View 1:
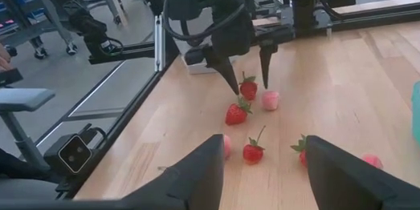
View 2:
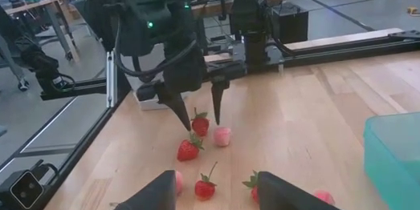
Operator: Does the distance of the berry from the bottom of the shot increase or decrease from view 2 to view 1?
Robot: increase
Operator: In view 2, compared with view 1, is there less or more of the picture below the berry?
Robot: less
